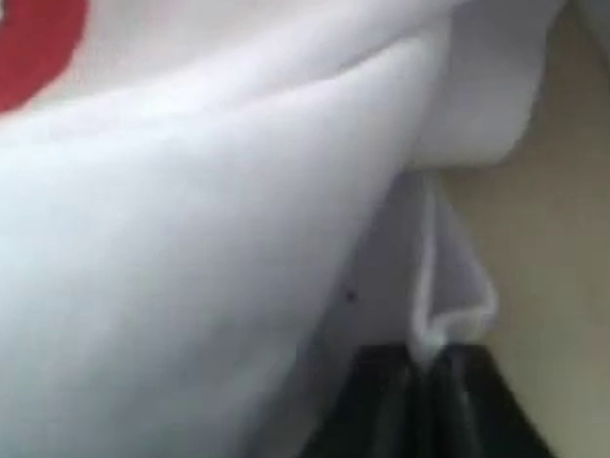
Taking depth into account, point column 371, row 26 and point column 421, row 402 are 4 centimeters apart.
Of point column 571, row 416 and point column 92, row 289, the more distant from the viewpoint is point column 571, row 416.
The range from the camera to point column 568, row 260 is 14 centimeters.
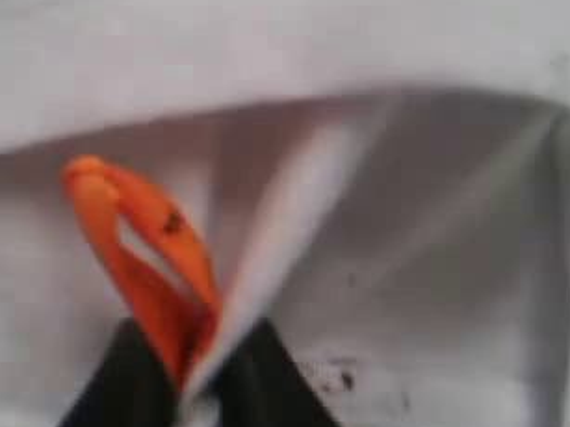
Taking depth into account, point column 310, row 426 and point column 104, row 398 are 2 centimeters apart.
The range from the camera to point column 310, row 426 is 9 centimeters.
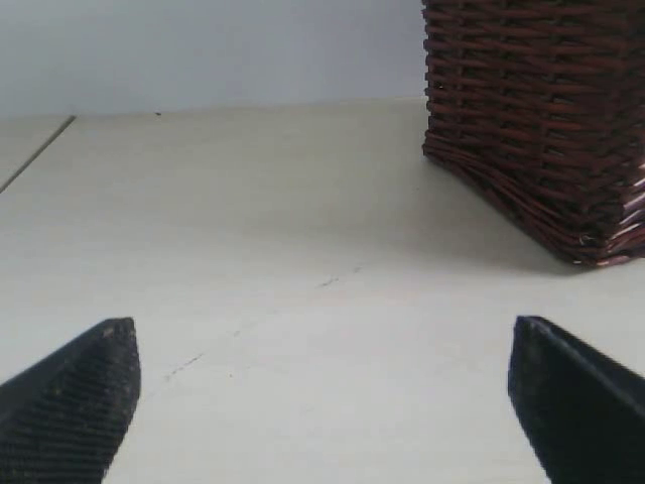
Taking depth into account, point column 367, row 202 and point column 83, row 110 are 45 centimeters apart.
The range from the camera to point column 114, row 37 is 62 centimeters.
